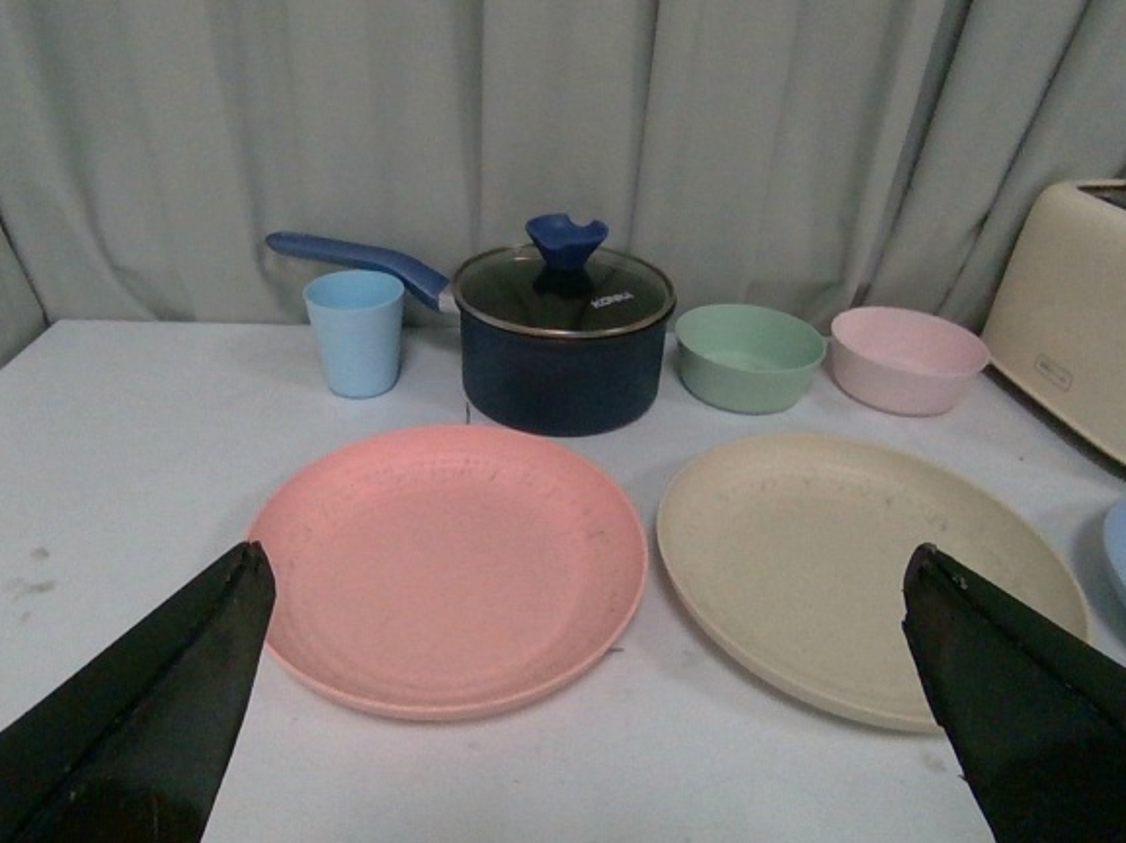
Prompt: Do you know how wide the green bowl seen at (764, 375) is? No need to be exact. Write numbers in words.
Response: one hundred twelve millimetres

Prompt: Depth to the beige plate seen at (789, 531), please. No need to be exact. Write numbers in words.
Response: four hundred eighty-six millimetres

Prompt: From where this photo was taken, how far away is the pink bowl seen at (881, 340)? No need to be exact. Write numbers in words.
Response: six hundred seventy-seven millimetres

